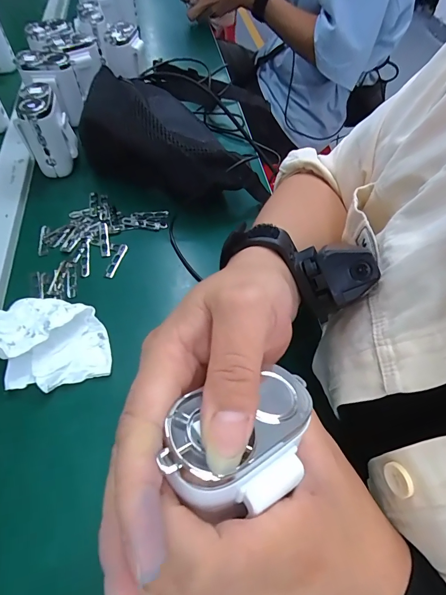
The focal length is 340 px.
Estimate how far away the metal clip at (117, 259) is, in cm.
36.3
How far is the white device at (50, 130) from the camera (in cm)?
41.7
